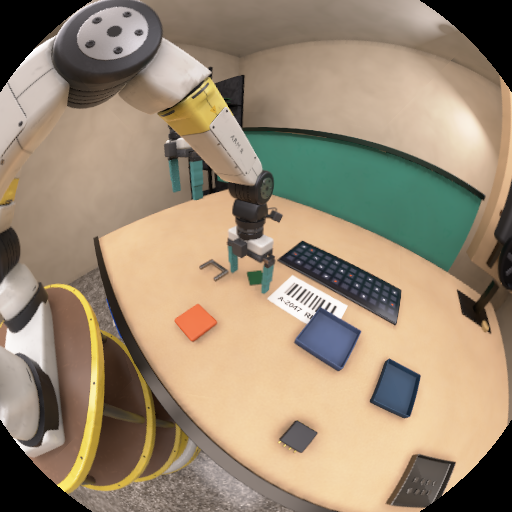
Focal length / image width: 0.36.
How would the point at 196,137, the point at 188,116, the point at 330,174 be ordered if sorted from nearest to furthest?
the point at 188,116
the point at 196,137
the point at 330,174

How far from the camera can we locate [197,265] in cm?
59.5

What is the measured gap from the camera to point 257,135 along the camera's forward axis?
1.06 meters

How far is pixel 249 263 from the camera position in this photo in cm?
61.5

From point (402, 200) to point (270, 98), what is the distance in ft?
7.02

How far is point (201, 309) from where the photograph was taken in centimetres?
43.7

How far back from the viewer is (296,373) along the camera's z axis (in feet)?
1.07

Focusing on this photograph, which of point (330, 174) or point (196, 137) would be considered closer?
point (196, 137)

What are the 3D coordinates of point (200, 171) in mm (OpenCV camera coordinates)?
(-128, -195, 379)

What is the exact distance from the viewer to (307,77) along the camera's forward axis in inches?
52.15

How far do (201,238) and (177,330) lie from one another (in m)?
0.42

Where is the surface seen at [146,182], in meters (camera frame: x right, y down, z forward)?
(-1.290, -0.866, 1.771)

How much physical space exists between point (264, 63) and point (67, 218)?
3033 mm

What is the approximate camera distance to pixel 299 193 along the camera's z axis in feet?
3.55

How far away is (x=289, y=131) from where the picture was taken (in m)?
0.89

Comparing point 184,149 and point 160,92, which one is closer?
point 160,92

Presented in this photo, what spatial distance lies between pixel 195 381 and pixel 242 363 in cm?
10.8

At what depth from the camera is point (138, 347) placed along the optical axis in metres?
0.33

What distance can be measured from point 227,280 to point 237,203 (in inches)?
10.03

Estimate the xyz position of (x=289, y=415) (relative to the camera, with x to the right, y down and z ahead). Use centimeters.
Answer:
(6.4, 30.3, 25.0)

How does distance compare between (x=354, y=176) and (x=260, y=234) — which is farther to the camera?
(x=354, y=176)

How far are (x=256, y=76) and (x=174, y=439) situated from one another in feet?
11.06

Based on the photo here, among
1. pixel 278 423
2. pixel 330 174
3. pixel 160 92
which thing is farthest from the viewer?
pixel 330 174
